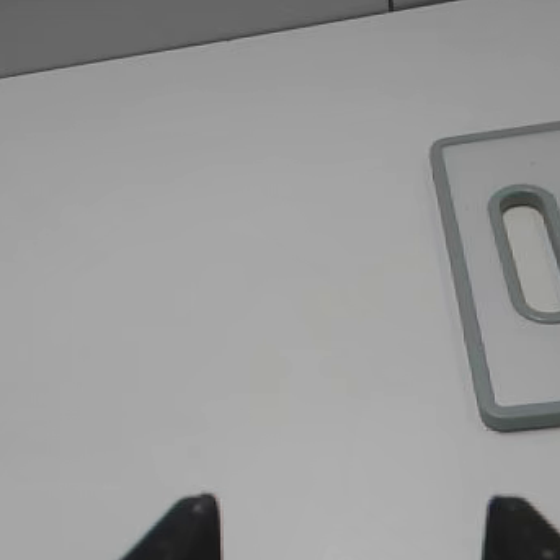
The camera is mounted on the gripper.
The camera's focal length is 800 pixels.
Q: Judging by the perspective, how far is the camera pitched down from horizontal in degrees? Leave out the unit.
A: 44
